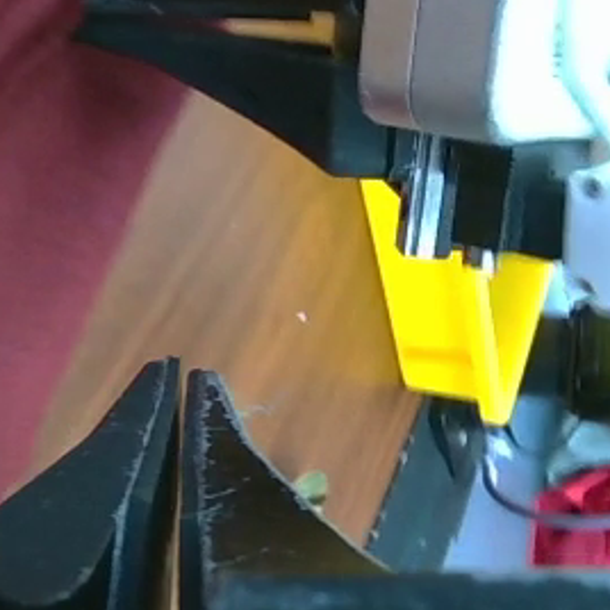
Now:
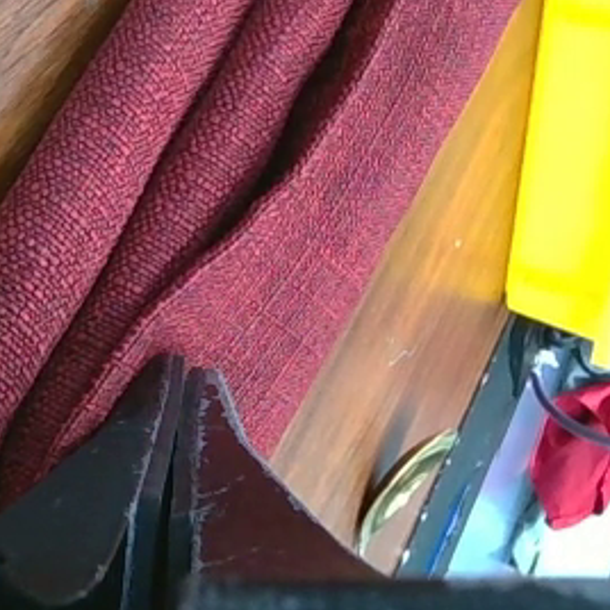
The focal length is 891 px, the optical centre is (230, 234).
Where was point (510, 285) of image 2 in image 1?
[404, 367]
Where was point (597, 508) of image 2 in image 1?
hidden
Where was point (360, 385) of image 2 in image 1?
hidden
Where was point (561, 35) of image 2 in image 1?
hidden
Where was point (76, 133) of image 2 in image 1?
out of view
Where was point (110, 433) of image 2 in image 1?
on the gripper
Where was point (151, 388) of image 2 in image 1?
on the gripper
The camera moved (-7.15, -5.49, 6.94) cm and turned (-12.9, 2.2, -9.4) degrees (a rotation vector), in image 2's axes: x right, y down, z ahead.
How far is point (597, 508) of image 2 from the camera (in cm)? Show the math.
Match in image 1: hidden, so can't triangulate
Depth ≈ 82.3 cm
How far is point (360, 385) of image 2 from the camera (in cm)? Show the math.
Match in image 1: hidden, so can't triangulate
Depth ≈ 28.3 cm
